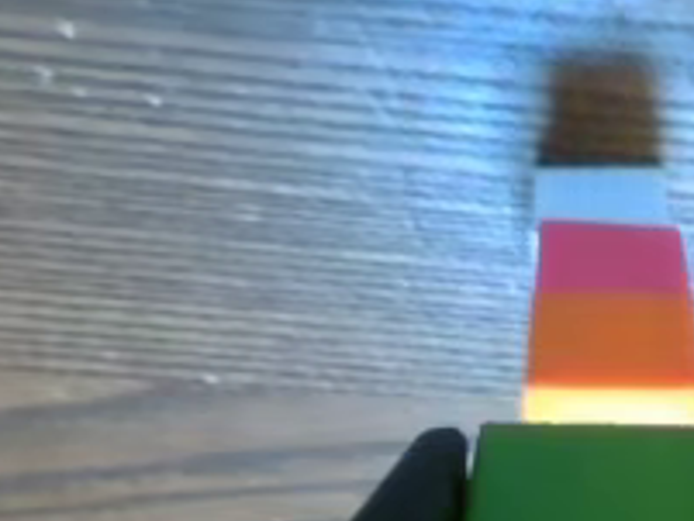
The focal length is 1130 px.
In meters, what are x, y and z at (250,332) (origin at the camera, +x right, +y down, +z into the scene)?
(-0.019, 0.015, 0.252)

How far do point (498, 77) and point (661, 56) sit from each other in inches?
1.24

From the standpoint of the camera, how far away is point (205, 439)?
10.56 inches

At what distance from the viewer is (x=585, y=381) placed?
15.5 cm

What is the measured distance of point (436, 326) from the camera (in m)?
0.245

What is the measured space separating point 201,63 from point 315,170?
0.030m

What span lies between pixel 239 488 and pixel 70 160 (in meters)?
0.085

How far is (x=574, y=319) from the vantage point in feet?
0.553

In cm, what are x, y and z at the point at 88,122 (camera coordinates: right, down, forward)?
(-4.8, -2.7, 23.4)

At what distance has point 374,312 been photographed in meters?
0.245

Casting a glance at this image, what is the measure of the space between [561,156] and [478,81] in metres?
0.023

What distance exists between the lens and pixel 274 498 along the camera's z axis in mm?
274

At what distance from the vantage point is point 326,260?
24.1 cm

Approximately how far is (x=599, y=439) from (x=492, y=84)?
133 millimetres

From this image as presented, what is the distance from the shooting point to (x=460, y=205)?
9.04 inches

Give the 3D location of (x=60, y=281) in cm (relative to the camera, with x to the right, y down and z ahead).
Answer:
(-5.6, 0.3, 25.3)

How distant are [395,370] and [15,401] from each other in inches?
3.23

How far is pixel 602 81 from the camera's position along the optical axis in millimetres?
212
